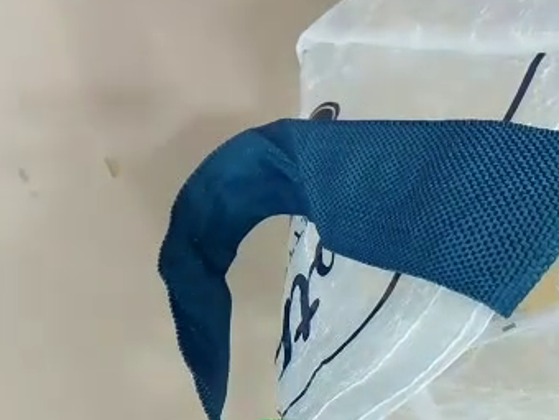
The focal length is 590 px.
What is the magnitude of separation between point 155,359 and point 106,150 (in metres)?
0.14

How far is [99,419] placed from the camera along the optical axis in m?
0.39

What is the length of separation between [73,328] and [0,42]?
19.5cm

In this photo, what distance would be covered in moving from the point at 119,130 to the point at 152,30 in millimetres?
66

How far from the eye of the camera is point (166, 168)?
14.53 inches

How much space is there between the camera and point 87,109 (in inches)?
14.19

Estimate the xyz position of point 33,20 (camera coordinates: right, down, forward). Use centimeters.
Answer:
(-15.7, -12.5, 35.0)

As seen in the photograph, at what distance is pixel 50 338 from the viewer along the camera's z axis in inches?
14.80

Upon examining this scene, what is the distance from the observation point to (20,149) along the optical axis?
14.16 inches

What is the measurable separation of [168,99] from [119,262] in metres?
0.11

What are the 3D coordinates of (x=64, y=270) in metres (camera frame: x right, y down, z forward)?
(-0.141, 0.037, 0.371)

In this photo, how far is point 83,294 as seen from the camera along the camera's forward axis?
37.4cm

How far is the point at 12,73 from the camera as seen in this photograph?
1.158 feet

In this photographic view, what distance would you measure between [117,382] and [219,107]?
19.5 centimetres

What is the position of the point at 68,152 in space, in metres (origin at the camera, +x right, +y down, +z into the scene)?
(-0.134, -0.039, 0.363)

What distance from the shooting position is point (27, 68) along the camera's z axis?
1.159ft

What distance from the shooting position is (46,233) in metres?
0.37

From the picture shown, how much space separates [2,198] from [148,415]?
0.18 meters
